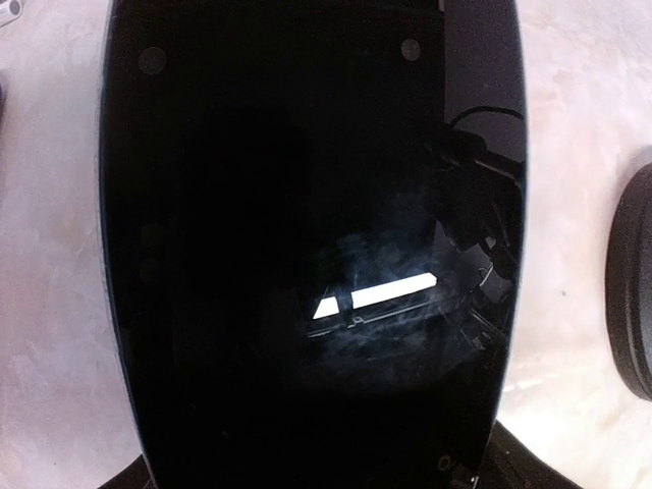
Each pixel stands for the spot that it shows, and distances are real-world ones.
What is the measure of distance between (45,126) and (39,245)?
1.83 inches

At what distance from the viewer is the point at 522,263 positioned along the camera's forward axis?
108 millimetres

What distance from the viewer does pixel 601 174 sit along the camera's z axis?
0.370 ft

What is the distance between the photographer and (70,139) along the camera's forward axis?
105 mm

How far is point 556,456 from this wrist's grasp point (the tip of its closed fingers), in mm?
95

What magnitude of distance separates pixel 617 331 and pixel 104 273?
185 millimetres

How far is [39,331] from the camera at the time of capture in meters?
0.10

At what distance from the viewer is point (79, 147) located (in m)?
0.10

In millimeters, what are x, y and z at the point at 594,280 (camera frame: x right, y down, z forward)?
(101, 13, 109)

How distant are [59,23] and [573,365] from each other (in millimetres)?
256

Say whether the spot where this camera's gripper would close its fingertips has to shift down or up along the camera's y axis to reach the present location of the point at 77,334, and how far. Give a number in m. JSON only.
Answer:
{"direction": "up", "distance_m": 0.020}

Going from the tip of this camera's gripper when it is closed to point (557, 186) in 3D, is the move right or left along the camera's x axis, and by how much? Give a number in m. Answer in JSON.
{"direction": "right", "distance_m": 0.083}

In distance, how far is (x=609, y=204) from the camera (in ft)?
0.37

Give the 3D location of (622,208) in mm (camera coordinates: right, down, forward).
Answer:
(117, -15, 108)

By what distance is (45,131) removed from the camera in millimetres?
105

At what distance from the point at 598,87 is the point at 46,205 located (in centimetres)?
22.9

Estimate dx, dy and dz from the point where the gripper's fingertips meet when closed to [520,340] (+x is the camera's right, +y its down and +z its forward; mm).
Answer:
(64, -19, 12)

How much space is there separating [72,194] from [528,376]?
171 mm

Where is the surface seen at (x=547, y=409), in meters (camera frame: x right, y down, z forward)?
(0.081, 0.060, 0.105)

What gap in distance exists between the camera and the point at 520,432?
0.10 meters

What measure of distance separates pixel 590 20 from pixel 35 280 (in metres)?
0.27

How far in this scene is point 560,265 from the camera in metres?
0.11
